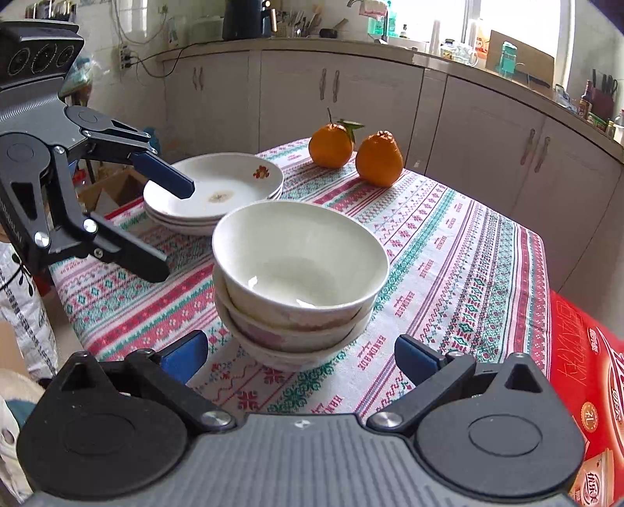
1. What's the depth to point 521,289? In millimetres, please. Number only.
308
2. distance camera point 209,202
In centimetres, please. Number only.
38.9
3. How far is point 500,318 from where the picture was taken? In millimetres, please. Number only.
269
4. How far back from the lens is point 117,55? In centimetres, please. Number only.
111.3
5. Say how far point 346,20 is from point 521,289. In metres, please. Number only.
1.655
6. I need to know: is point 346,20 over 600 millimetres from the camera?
Yes.
